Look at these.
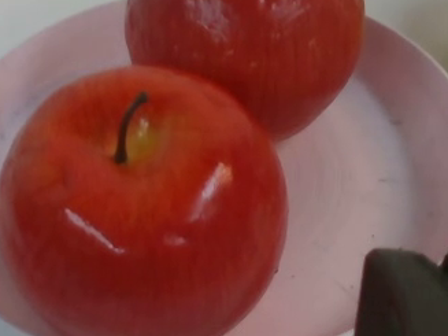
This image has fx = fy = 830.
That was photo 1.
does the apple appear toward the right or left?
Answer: left
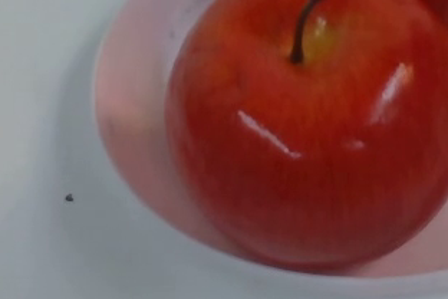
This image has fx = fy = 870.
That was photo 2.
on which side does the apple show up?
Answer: right
